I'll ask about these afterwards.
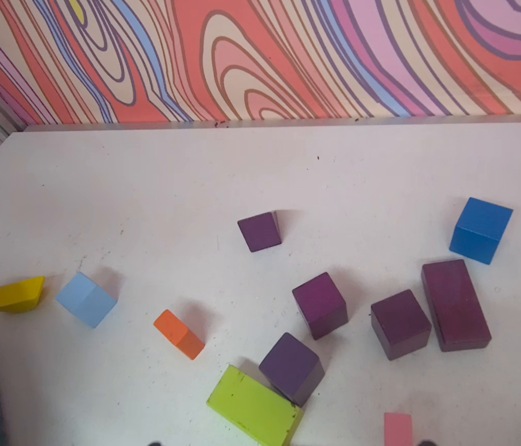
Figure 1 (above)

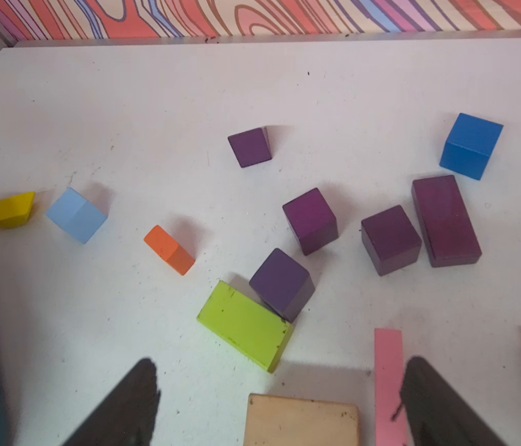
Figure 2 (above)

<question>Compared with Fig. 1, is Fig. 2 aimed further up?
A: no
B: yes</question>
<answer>A</answer>
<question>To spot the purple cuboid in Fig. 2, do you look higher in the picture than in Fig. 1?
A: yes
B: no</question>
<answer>A</answer>
